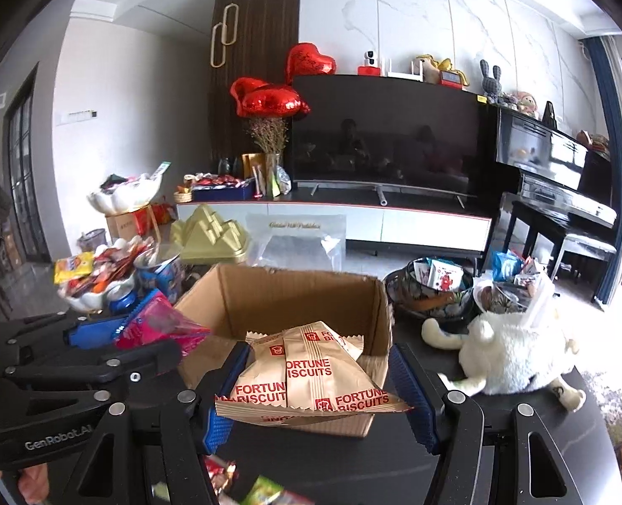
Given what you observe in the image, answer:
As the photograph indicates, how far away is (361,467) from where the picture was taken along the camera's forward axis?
0.217m

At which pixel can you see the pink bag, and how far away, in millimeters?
[158,322], 137 millimeters

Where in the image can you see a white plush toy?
(510,356)

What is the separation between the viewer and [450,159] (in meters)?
1.413

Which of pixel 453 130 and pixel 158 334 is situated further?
pixel 453 130

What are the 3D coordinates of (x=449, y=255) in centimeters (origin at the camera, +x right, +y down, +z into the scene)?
(82.5, 0.6, 138.8)

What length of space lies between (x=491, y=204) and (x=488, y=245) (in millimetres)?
256

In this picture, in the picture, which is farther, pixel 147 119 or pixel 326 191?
pixel 147 119

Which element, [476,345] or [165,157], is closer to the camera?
[476,345]

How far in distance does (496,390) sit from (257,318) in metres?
0.391

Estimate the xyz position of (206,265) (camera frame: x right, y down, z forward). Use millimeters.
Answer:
(-217, 24, 504)

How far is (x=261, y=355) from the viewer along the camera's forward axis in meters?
0.092

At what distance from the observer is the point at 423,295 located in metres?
0.446

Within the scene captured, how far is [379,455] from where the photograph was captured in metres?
0.230

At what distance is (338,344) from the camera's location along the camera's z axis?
0.101 metres

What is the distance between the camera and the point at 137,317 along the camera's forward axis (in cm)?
14.0

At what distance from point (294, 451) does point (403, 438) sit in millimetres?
139

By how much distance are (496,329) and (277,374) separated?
36.2 cm

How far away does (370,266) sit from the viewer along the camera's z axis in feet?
4.975
